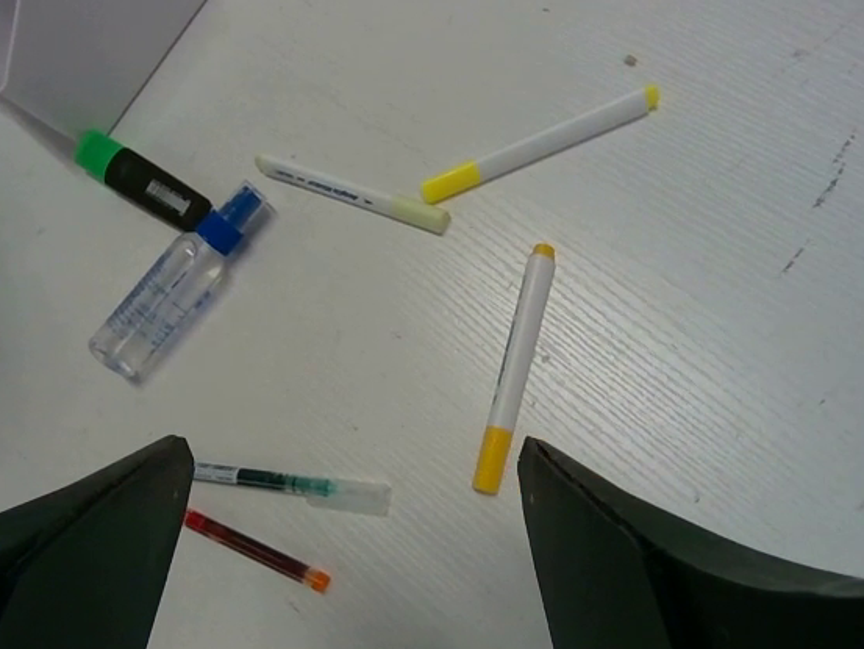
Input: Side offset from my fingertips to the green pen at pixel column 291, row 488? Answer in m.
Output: left 0.040
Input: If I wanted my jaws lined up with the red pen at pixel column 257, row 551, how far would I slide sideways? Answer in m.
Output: left 0.059
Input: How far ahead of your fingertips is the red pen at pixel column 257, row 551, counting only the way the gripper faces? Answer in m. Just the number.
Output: 0.053
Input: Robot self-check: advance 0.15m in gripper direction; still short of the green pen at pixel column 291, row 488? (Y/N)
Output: N
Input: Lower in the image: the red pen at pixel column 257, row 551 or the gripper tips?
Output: the red pen at pixel column 257, row 551
